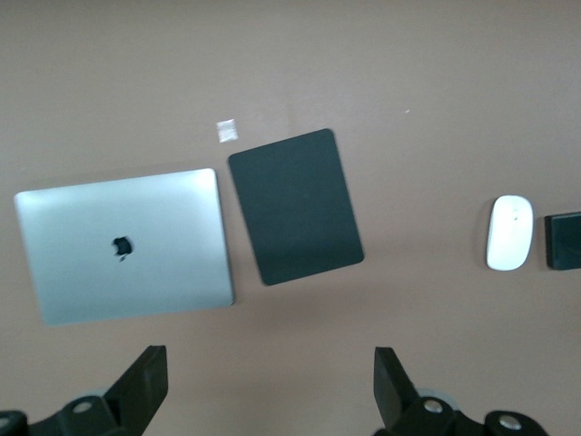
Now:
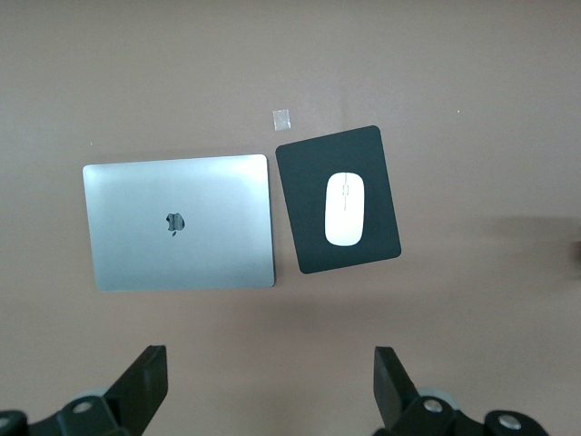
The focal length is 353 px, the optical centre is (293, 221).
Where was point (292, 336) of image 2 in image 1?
[257, 354]
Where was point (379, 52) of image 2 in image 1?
[321, 55]
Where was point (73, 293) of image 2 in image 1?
[18, 330]
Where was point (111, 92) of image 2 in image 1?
[40, 112]
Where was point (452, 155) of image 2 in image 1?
[404, 157]
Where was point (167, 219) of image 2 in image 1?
[113, 244]
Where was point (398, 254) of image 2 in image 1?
[362, 259]
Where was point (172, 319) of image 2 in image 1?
[129, 347]
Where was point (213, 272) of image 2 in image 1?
[168, 295]
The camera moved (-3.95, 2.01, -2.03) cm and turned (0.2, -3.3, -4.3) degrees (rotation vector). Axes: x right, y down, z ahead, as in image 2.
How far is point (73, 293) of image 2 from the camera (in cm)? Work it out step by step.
Same point in image 1: (18, 330)
Lens distortion: small
With the camera's turn undone = (18, 330) rotated by (-0.2, 3.3, 4.3) degrees = (42, 307)
Parallax in x = 42 - 73 = -31 px
Pixels from centre = 42 - 293 = -251 px
Depth = (focal length * move right - pixels from centre * move ahead) / parallax = (353 * (-3.95) - (-251) * (-2.03)) / (-31) = (-1394.35 - 509.53) / (-31) = -1903.88 / (-31) = 61.4 cm
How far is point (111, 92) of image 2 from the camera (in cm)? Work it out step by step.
Same point in image 1: (40, 112)
Lens distortion: small
With the camera's turn undone = (40, 112) rotated by (-0.2, 3.3, 4.3) degrees = (78, 100)
Parallax in x = 78 - 111 = -33 px
Pixels from centre = 78 - 293 = -215 px
Depth = (focal length * move right - pixels from centre * move ahead) / parallax = (353 * (-3.95) - (-215) * (-2.03)) / (-33) = (-1394.35 - 436.45) / (-33) = -1830.8 / (-33) = 55.5 cm
